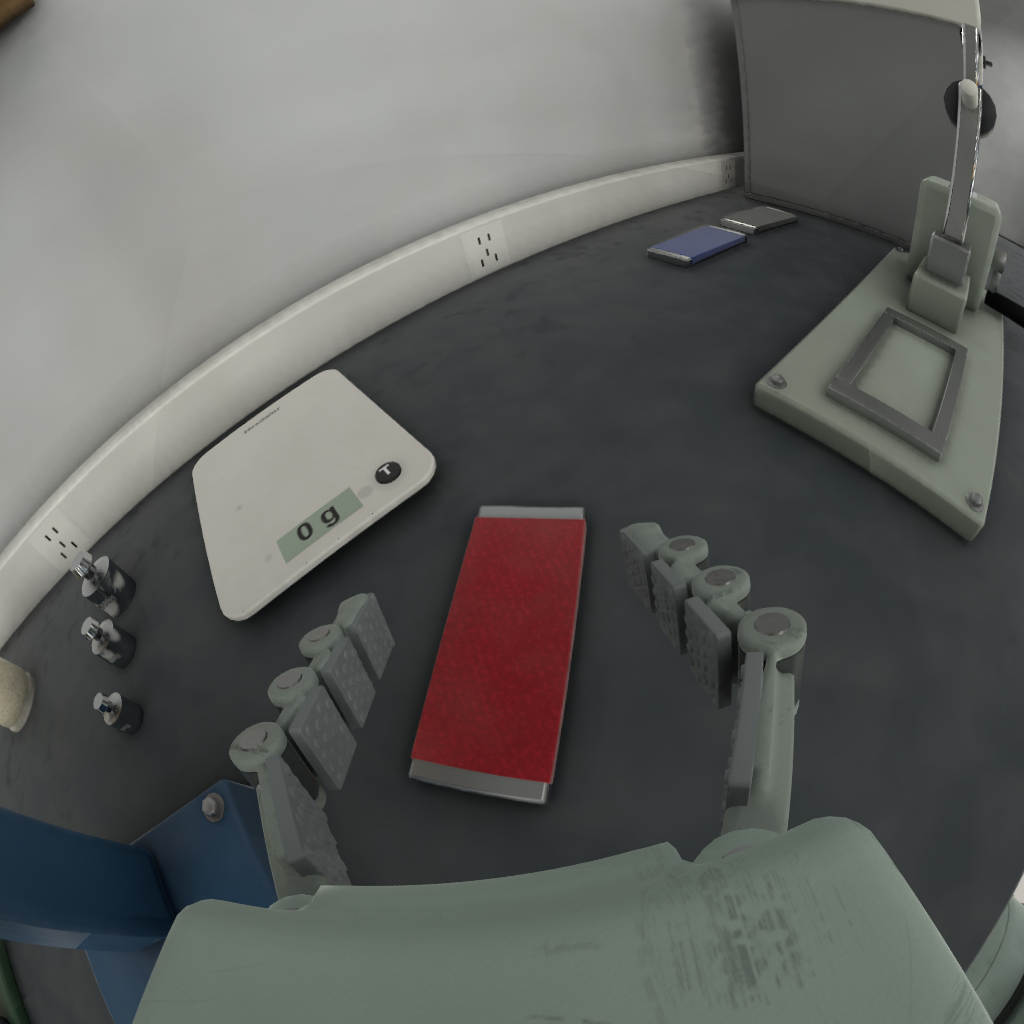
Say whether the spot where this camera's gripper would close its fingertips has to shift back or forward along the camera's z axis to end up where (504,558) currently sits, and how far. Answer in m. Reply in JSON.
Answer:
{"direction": "forward", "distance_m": 0.084}

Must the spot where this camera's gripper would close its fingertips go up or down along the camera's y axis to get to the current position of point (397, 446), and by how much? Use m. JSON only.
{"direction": "up", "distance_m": 0.075}

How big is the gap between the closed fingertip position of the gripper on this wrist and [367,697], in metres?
0.05

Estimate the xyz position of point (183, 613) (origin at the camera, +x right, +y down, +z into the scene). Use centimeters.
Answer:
(-23.9, 7.4, 26.7)

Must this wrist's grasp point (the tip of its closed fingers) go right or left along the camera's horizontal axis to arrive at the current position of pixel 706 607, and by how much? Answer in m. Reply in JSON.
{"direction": "right", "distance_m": 0.047}

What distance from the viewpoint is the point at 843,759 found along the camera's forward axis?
140mm

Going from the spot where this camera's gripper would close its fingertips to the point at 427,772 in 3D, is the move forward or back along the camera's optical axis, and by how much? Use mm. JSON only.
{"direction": "forward", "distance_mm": 22}

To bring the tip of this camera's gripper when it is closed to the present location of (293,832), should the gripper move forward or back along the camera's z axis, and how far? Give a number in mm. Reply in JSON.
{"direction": "back", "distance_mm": 88}

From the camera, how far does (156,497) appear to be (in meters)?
0.37

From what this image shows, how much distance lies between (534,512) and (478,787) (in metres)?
0.14

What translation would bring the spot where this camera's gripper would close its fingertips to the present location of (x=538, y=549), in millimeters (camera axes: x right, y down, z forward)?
(16, -12, 83)

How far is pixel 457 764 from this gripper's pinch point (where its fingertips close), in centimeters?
8.0

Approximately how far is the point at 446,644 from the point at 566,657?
0.06 metres

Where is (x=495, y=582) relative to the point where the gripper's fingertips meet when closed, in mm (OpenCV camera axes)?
(-5, 4, 76)

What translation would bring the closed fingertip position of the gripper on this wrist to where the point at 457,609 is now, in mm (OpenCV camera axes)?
(-23, 17, 70)

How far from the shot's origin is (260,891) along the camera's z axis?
0.403 ft

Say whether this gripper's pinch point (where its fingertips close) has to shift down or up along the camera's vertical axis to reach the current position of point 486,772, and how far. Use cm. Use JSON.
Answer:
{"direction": "down", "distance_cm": 7.5}

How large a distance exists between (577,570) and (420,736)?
10.6 centimetres

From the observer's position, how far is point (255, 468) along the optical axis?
32.3 centimetres

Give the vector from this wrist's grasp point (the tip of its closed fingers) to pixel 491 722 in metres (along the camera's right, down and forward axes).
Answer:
(-0.006, 0.058, 0.032)
